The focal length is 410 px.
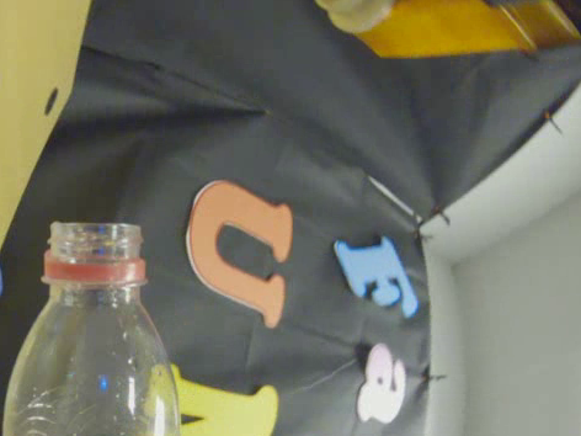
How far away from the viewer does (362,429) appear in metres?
0.946

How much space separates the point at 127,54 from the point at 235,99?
25.1cm

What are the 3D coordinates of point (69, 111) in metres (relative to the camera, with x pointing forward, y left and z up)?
(0.705, 0.399, 0.262)

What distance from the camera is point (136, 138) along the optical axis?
0.756 metres

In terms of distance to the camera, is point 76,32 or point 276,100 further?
point 276,100

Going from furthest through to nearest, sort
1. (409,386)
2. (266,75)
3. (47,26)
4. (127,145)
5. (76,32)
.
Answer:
1. (409,386)
2. (266,75)
3. (127,145)
4. (76,32)
5. (47,26)

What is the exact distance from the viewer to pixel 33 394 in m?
0.081

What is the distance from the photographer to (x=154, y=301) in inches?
28.33

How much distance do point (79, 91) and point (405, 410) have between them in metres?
1.294

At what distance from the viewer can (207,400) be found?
68.1cm

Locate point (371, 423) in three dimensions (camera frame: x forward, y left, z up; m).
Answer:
(0.985, -0.276, -0.578)

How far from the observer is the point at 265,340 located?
2.670ft

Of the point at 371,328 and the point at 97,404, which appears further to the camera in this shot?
the point at 371,328

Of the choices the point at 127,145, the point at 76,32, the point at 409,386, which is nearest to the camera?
the point at 76,32

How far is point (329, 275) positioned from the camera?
932mm

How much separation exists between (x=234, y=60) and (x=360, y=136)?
14.63 inches

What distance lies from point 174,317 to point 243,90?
0.584 m

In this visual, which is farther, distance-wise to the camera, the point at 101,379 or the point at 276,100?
the point at 276,100

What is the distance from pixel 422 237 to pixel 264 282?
540 millimetres

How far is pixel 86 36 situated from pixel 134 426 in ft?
2.965

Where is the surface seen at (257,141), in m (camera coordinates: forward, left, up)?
(0.890, 0.059, 0.189)

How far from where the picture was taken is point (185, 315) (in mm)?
744

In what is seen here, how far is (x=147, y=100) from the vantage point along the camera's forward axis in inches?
30.74
